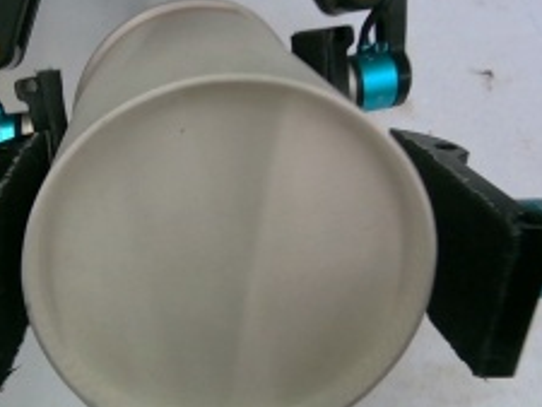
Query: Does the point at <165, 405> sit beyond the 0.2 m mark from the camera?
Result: no
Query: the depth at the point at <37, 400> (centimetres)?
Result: 18.8
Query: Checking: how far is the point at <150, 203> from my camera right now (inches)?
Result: 2.8
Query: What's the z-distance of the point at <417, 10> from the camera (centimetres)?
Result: 30.6
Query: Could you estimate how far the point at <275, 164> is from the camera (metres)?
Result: 0.073
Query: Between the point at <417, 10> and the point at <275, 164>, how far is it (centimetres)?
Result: 26.6
